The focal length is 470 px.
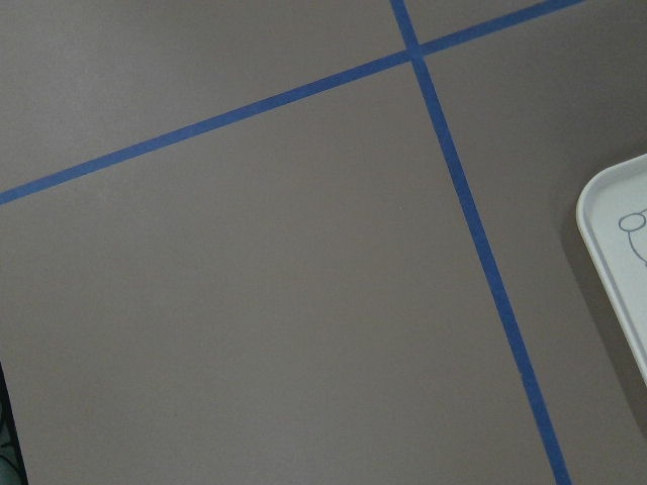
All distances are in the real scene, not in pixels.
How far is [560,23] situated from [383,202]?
187mm

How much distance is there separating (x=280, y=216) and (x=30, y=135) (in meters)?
0.228

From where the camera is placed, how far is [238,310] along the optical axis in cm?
36.3

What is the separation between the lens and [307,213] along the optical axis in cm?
36.2

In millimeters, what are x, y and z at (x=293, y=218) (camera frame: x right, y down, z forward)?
(-23, -21, 363)

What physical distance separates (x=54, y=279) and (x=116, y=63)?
187 millimetres

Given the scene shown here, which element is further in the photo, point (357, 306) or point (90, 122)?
point (90, 122)

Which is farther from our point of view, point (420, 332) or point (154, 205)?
point (154, 205)

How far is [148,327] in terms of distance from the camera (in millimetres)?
371

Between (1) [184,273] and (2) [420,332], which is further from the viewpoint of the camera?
(1) [184,273]

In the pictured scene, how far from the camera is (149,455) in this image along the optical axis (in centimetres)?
36.3

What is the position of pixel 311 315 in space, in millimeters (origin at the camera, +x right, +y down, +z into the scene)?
(-9, 53, 355)

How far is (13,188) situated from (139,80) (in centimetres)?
14.0

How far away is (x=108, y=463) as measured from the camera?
0.367 meters

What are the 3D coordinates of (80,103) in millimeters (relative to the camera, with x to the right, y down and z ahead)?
(-204, -119, 393)

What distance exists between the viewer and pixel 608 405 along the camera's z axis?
323 mm

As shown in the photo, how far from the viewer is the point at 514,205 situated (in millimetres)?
343

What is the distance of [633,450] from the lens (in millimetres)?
320

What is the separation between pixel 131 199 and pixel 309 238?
15.0cm

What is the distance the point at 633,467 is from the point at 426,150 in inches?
10.37

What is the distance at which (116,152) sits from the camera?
385 millimetres
